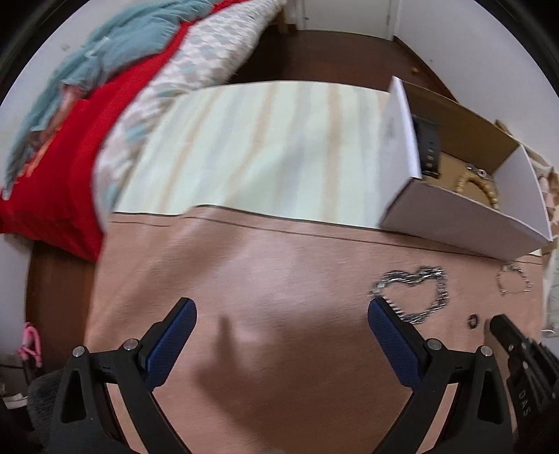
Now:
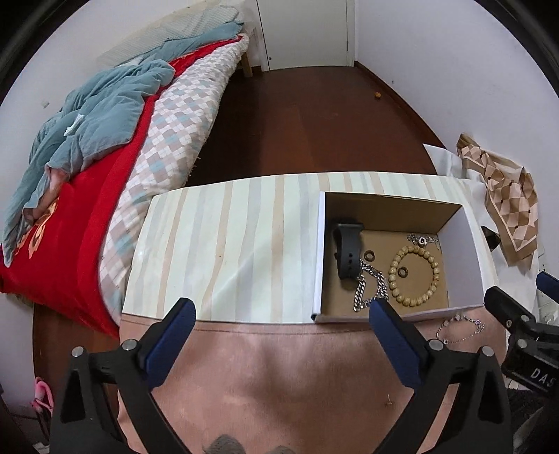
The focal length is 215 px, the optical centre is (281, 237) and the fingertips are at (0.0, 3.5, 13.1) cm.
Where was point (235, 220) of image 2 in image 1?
[281, 110]
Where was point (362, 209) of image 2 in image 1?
[436, 112]
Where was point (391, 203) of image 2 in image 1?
[462, 116]
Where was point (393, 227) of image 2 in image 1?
[456, 150]
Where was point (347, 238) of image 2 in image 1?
[426, 130]
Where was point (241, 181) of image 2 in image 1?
[289, 82]
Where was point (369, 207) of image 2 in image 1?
[442, 112]
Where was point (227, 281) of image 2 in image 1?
[266, 162]
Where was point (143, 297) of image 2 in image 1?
[147, 187]
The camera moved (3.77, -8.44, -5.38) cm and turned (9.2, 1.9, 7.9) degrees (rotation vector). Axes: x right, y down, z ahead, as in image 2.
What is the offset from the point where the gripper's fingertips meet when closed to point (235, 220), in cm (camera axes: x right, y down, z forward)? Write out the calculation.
In image 1: (281, 110)
Lens distortion: too large to triangulate
Depth by eye: about 28.8 cm
Right of the camera = (x - centre x) * depth / focal length = (235 - 281) * 28.8 / 215 = -6.2 cm
Down from the camera = (y - centre y) * depth / focal length = (220 - 237) * 28.8 / 215 = -2.3 cm
From the fingertips = (right, down, depth) - fingertips = (-6.2, -2.3, 28.8) - (0.0, 3.5, 13.1) = (-6.2, -5.8, 15.7) cm
Would closing now pinch that exact spot? no
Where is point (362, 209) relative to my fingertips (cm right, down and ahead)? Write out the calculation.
In image 1: (436, 112)
Lens distortion: too large to triangulate
Depth by eye: about 22.0 cm
Right of the camera: about 8.9 cm
Down from the camera: about -3.0 cm
From the fingertips = (right, down, depth) - fingertips = (8.9, -3.0, 22.0) - (0.0, 3.5, 13.1) = (8.9, -6.5, 8.9) cm
Would closing now pinch that exact spot? no
